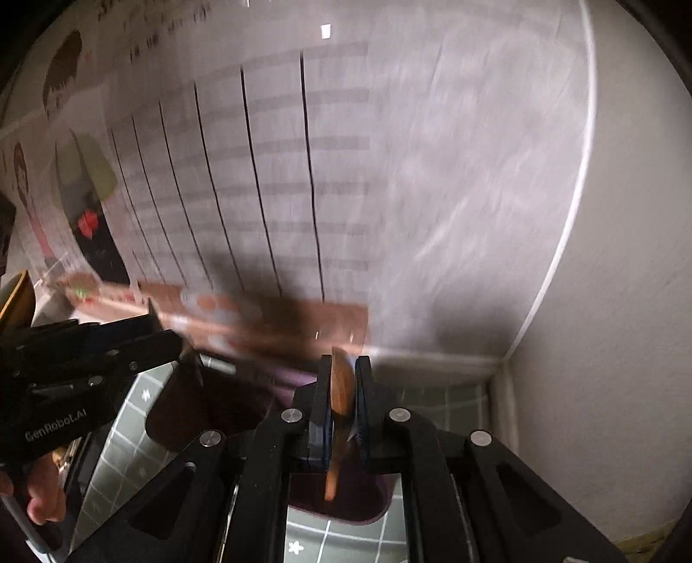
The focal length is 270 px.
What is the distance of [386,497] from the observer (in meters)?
0.121

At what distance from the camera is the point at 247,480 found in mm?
51

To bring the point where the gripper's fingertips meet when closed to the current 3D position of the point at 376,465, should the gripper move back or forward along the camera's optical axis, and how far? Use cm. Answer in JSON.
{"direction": "back", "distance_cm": 6.2}

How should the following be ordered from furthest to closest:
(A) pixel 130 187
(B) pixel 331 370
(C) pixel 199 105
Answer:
(A) pixel 130 187 → (C) pixel 199 105 → (B) pixel 331 370

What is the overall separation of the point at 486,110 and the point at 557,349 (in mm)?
169

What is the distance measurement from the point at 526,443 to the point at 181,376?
0.966 feet

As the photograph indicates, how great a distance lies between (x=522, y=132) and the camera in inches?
4.35

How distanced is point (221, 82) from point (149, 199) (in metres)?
0.138

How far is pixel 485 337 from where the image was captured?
0.734ft

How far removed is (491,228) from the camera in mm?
158

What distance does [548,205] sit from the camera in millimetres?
134

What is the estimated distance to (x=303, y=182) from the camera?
166mm

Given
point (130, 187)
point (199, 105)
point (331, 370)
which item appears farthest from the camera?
point (130, 187)

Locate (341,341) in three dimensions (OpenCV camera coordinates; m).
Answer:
(-0.003, 0.046, 0.256)

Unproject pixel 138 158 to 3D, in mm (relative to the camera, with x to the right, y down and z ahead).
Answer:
(-190, -124, 164)

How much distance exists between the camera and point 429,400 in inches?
10.27

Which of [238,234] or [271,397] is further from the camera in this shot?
[238,234]

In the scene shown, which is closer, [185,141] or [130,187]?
[185,141]

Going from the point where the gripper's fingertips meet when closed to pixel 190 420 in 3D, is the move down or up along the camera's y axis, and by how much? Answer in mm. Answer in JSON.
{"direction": "down", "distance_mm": 64}

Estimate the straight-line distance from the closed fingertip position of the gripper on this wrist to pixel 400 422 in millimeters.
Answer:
58

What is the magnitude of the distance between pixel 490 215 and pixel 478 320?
0.099 meters

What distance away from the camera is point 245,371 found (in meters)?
0.192

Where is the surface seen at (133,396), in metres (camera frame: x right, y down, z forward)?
(-0.292, 0.141, 0.259)

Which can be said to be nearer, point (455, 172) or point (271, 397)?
point (455, 172)

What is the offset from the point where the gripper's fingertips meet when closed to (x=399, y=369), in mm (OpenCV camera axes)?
(55, 41, 133)

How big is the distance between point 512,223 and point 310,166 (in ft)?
0.460

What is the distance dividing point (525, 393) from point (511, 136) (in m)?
0.202
